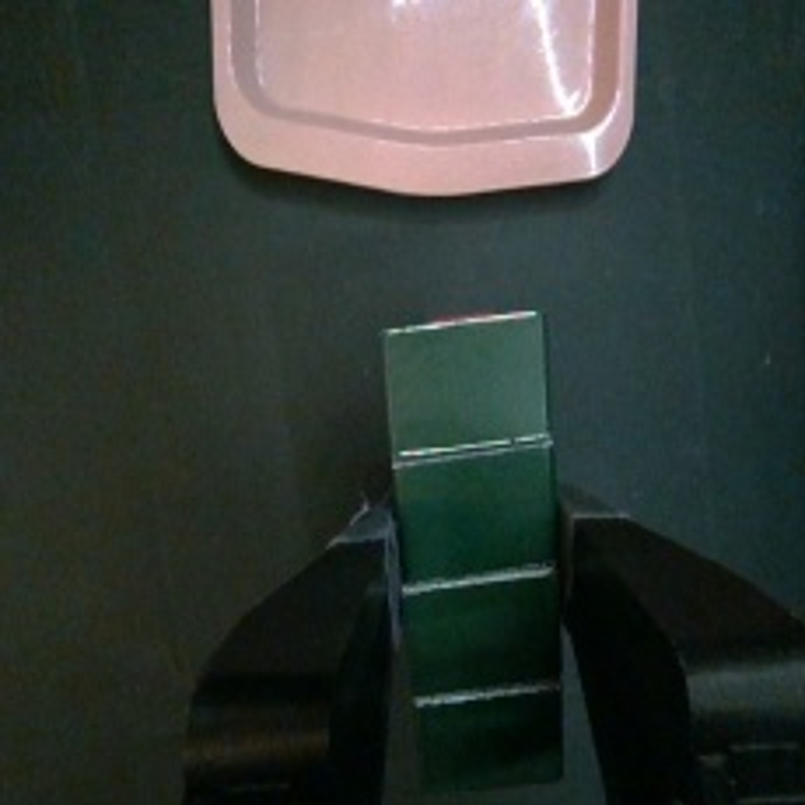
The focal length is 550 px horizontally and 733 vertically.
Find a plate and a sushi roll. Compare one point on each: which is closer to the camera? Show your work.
Plate: at (428, 89), depth ≈ 19.9 cm
Sushi roll: at (467, 390), depth ≈ 10.7 cm
Depths: 10.7 < 19.9
Closer to the camera: sushi roll
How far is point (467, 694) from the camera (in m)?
0.113
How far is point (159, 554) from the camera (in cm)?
19.4
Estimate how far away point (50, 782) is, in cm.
19.1
